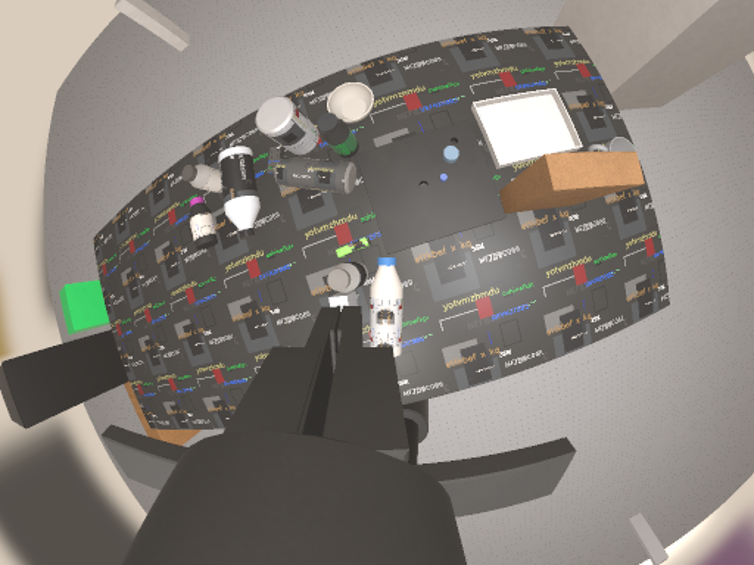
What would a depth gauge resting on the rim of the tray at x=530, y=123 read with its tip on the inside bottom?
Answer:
0.020 metres
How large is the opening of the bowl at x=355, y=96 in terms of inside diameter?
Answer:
0.078 metres
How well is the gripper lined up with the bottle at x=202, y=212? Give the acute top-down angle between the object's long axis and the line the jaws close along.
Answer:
71 degrees
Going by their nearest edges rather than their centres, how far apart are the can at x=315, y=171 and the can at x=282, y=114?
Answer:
0.013 metres
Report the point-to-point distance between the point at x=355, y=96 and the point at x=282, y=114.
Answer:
0.165 metres
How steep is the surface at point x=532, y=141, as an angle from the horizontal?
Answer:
0 degrees
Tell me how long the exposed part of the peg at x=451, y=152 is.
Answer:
0.018 metres
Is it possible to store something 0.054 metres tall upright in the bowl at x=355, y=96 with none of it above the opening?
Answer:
Nope
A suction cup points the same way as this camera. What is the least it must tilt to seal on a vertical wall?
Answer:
79 degrees
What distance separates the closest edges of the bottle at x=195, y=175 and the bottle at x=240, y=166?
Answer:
0.011 metres
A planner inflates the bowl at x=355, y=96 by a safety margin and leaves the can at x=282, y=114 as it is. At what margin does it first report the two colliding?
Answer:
0.035 metres
